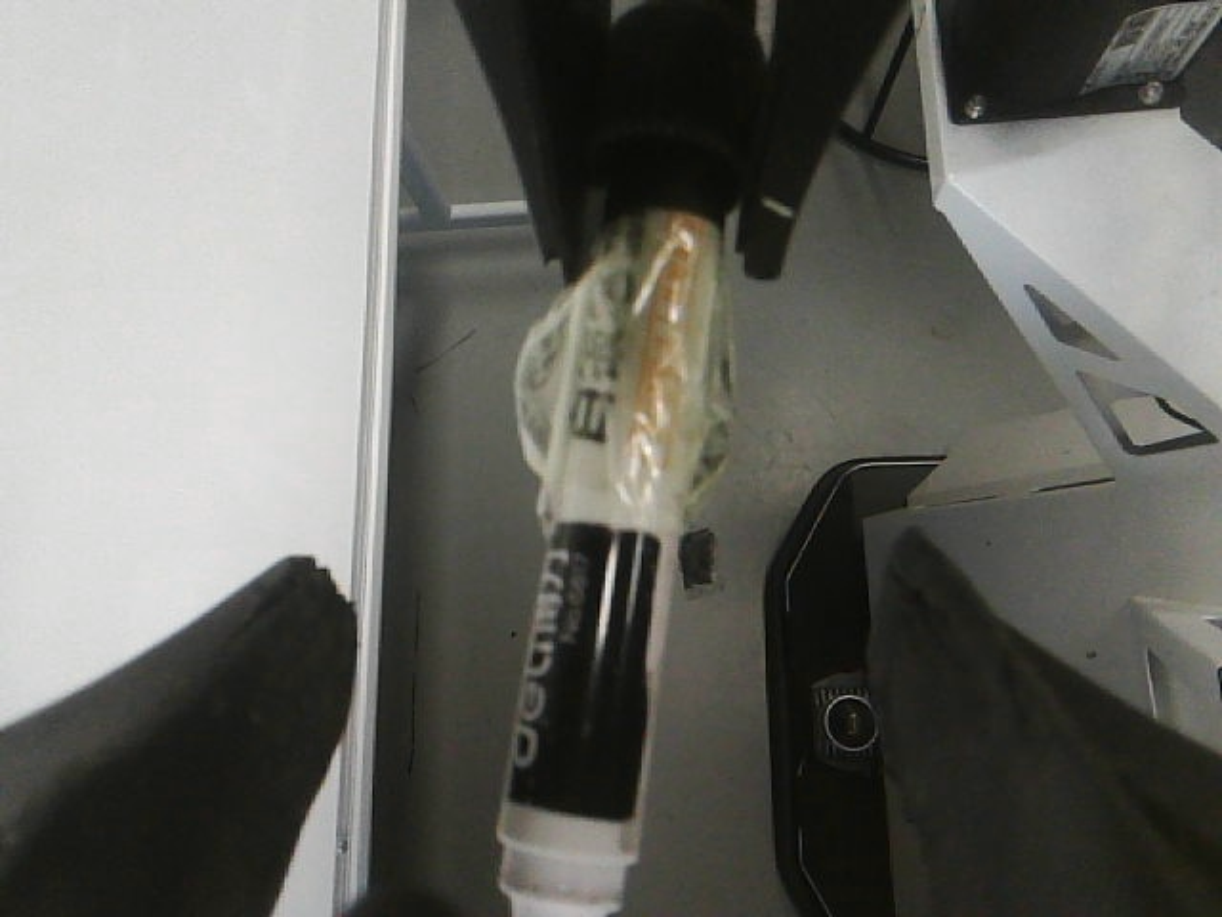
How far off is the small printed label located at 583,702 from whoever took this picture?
I'd estimate 3.8in.
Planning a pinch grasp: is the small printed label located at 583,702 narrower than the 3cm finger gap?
Yes.
